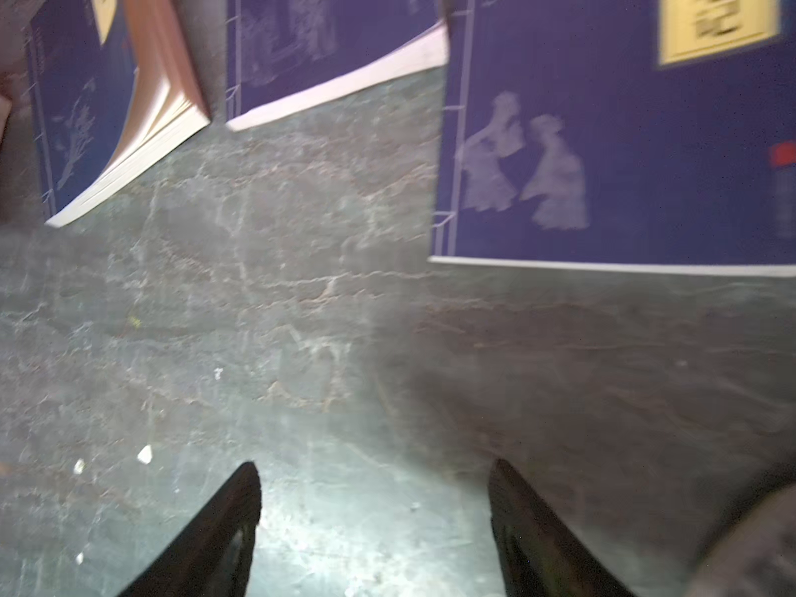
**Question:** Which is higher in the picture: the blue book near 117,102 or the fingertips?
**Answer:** the blue book near 117,102

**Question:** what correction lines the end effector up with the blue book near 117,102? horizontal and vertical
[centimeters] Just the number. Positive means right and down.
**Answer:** -15.2, -9.5

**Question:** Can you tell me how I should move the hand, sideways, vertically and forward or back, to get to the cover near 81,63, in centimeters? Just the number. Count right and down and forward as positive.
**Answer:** -20.8, -11.9, +21.5

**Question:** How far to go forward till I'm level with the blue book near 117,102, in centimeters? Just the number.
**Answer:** 16.0

